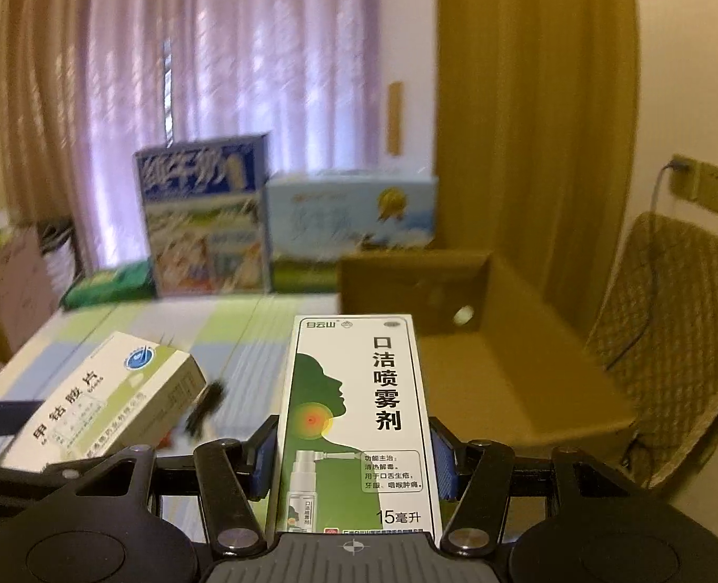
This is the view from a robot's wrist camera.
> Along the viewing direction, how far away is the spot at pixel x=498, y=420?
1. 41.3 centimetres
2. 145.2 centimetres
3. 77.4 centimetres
1.
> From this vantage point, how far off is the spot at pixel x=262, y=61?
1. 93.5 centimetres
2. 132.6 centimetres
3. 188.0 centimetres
2.
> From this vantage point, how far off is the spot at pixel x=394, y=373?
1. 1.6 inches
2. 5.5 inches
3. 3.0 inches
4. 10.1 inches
2.
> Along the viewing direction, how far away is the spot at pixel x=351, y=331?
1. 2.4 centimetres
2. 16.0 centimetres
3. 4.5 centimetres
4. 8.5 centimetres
2.
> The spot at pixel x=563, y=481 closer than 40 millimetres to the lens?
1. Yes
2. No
2.
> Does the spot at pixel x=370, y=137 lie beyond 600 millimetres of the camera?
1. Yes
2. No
1.
